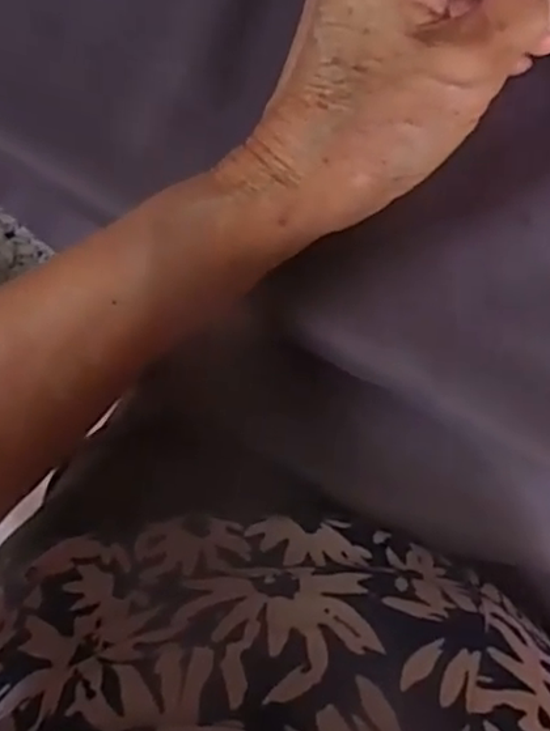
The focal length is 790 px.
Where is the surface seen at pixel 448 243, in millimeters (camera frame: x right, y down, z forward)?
(61, -43, 274)

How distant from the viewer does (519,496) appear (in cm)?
32.8

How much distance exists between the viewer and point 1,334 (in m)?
0.236

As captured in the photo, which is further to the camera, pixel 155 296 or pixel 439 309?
pixel 439 309

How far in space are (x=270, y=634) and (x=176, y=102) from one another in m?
0.190

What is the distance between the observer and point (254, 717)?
0.268 m

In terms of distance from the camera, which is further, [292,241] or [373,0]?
[292,241]

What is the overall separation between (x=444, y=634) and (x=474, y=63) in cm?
19.5

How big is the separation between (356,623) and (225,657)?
4.8 cm

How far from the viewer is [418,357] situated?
0.281 metres

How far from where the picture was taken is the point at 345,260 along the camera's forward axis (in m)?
0.276

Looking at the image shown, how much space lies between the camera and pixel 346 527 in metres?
0.336

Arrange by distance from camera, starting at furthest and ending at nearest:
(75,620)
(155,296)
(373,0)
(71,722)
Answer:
(75,620), (71,722), (155,296), (373,0)

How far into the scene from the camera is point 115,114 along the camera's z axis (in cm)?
28.1

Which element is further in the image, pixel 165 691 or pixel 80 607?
pixel 80 607

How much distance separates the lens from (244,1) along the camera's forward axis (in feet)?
0.911

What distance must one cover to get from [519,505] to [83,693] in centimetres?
18.2

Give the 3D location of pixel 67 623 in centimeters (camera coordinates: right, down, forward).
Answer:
(-8.2, 10.2, 32.1)

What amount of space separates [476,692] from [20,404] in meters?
0.180

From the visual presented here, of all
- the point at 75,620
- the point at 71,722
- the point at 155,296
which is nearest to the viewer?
the point at 155,296

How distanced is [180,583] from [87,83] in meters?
0.195

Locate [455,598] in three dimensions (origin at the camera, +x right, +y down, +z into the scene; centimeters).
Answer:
(6.9, 8.9, 31.0)

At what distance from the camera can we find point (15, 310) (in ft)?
0.778
